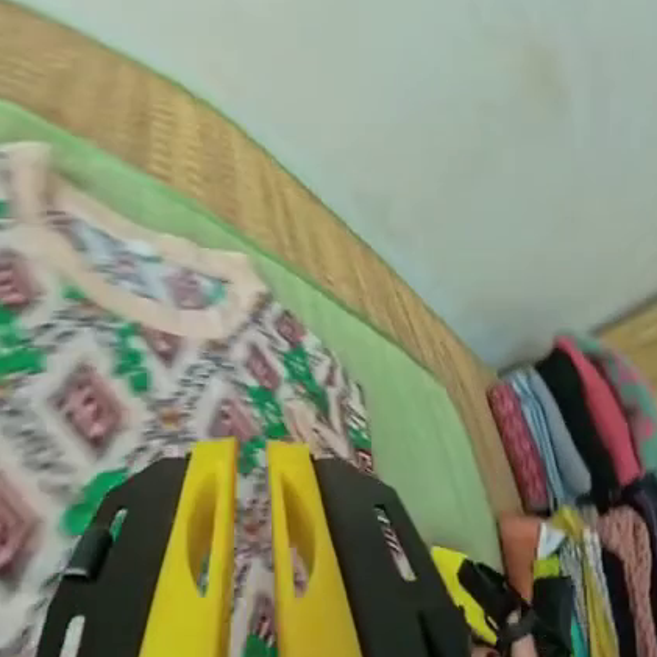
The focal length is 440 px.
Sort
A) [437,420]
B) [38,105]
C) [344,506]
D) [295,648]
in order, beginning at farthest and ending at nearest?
[437,420], [38,105], [344,506], [295,648]

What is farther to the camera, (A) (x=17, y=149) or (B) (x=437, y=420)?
(B) (x=437, y=420)

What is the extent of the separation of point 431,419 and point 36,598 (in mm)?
622

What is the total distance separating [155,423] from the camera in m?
0.235

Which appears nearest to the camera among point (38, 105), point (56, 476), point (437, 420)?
point (56, 476)

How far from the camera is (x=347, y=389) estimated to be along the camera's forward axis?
460 millimetres

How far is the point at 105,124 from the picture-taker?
0.395 m

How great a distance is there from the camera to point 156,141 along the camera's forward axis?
1.495 ft

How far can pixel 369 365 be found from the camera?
0.555 meters

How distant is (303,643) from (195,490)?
1.77 inches

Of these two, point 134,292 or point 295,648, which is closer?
point 295,648

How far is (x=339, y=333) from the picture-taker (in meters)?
0.528

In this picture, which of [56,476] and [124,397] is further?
[124,397]

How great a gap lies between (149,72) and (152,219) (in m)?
0.371

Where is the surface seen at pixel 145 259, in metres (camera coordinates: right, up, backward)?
(-0.133, 0.057, -0.315)

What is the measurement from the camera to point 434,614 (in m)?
0.069

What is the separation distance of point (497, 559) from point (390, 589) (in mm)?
755

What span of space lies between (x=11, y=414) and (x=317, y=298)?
391 mm

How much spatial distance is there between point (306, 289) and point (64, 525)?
0.393 m

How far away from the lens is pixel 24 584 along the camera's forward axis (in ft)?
0.414

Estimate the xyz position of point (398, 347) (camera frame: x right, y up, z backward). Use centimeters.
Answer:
(11.1, -2.7, -70.2)

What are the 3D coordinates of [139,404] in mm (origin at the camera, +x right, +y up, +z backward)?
(-108, -40, -234)

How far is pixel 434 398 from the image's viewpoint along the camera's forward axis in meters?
0.743
